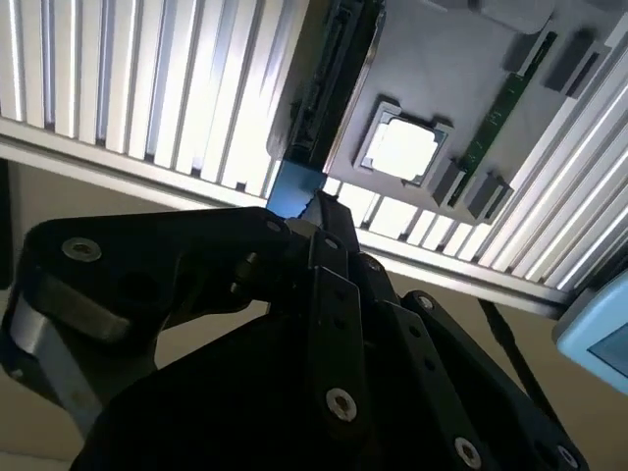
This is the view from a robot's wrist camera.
Weighing the surface at x=257, y=169 against the surface at x=220, y=228 for camera distance, the nearer is the surface at x=220, y=228.
The camera is separated from the surface at x=256, y=182 by 34 centimetres.
The camera sees the surface at x=565, y=300 at a depth of 41 centimetres.
The z-distance from the camera to the surface at x=236, y=213 is 11 centimetres.
